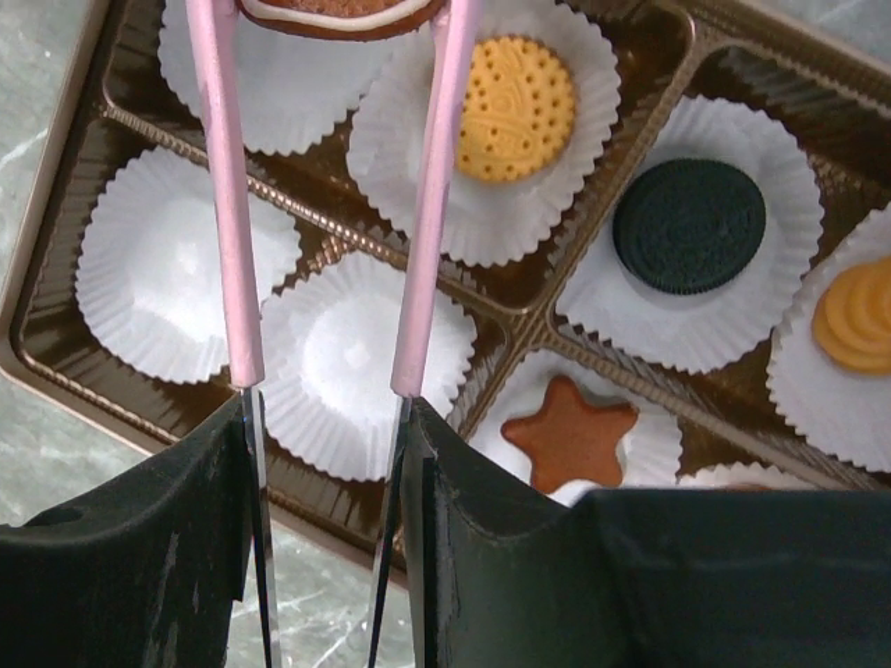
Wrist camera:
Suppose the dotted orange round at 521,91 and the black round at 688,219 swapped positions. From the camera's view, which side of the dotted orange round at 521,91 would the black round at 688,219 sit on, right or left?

Left.

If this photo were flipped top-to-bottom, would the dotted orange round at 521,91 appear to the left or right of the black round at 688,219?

Left.

